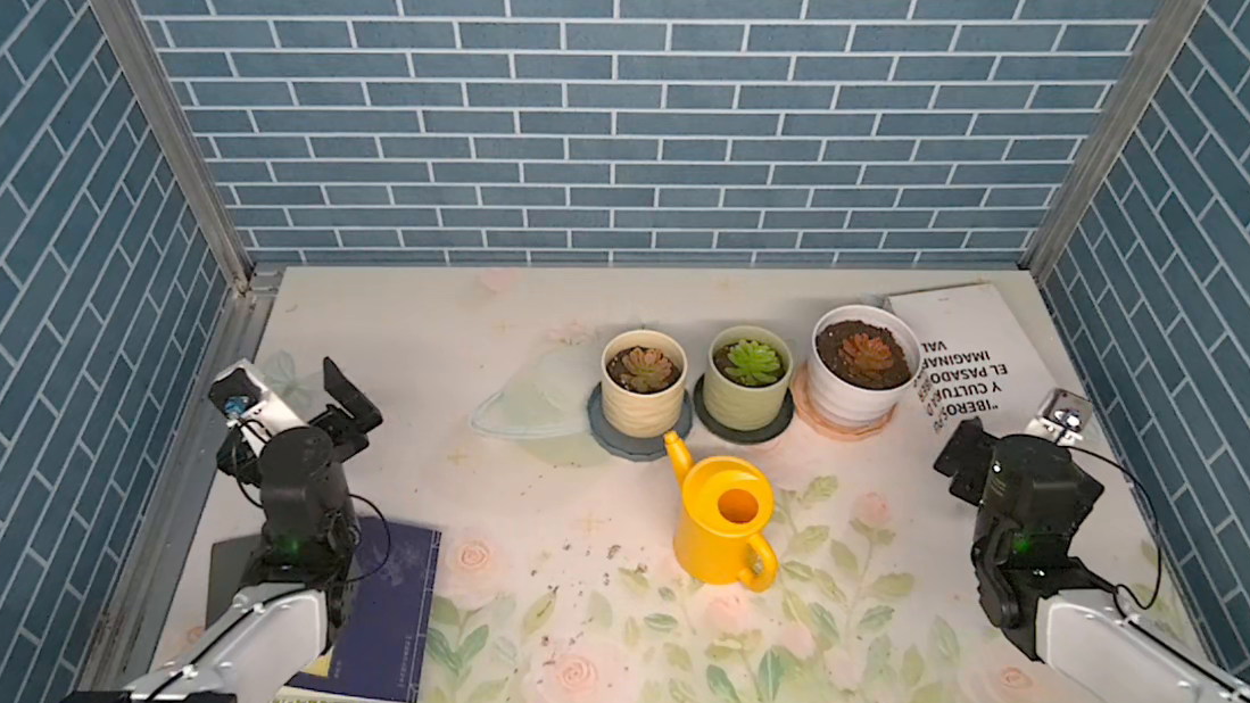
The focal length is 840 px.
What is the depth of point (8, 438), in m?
0.786
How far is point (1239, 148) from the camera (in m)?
0.881
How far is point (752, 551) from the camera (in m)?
0.852
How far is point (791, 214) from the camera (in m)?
1.199
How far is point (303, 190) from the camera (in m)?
1.158
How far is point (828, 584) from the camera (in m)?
0.927
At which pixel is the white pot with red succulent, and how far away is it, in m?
(864, 363), 0.997 m
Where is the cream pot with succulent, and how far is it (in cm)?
(645, 365), 101.0 cm
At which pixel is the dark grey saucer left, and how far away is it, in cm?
(636, 447), 101.2 cm
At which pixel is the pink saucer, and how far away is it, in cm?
(849, 432), 104.1 cm
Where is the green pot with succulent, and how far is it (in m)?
(748, 367), 1.013 m
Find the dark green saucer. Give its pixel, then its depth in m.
(702, 414), 1.054 m
